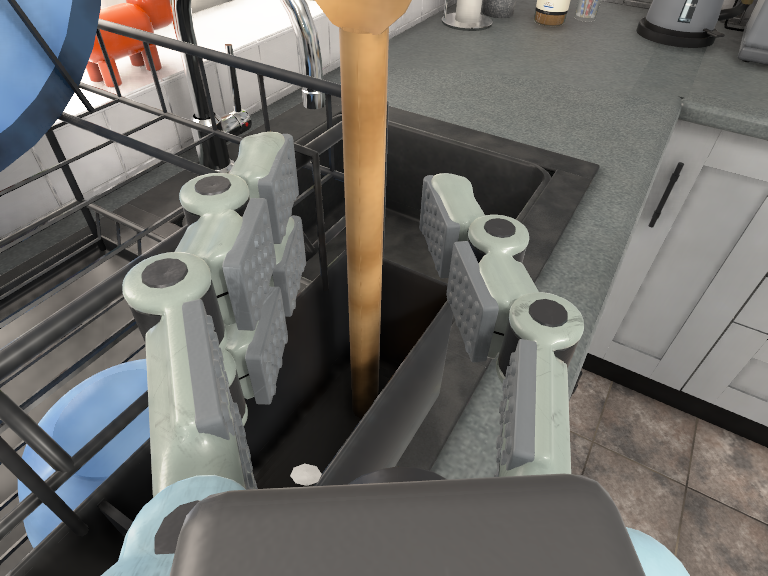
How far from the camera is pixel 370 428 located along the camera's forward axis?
8.42 inches

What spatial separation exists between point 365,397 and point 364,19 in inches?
7.87

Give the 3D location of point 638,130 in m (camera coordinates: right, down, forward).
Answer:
(0.445, -0.275, 0.881)

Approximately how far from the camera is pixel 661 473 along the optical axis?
4.569ft

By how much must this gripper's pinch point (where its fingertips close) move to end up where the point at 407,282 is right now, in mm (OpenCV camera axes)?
(19, 17, 135)

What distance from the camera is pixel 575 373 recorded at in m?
0.51

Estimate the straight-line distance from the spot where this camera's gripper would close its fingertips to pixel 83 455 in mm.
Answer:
132

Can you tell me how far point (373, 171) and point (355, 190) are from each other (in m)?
0.01

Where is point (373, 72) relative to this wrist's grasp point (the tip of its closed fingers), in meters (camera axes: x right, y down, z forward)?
(0.003, -0.050, 0.020)

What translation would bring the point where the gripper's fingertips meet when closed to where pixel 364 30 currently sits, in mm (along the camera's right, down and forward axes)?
(0, -60, 13)

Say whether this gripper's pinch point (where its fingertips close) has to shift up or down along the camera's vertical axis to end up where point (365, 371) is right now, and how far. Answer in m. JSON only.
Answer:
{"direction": "down", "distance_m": 0.066}

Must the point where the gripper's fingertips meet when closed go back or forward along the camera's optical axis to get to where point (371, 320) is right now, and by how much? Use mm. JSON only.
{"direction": "forward", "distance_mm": 103}

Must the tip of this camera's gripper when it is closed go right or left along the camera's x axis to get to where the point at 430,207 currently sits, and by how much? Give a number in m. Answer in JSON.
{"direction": "right", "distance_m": 0.019}

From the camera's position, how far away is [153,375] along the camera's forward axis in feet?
0.26

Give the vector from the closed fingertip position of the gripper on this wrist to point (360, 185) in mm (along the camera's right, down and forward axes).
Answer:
(-3, -19, 49)

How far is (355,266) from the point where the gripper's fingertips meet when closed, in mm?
80

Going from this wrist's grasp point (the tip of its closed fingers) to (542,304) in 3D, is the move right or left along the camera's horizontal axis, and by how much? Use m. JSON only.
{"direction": "right", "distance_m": 0.039}

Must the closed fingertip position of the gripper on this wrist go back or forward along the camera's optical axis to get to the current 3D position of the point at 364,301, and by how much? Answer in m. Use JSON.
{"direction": "forward", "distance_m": 0.093}

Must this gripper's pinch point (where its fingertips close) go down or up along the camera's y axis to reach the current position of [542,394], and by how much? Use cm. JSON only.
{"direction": "down", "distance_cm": 3.9}
